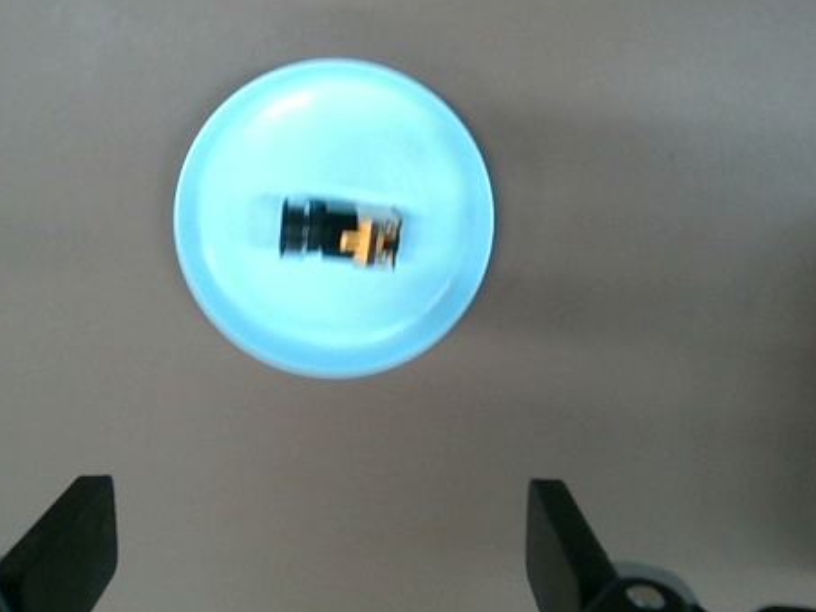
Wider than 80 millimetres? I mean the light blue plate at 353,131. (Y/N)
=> Y
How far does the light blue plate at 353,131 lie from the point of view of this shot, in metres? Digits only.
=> 0.406
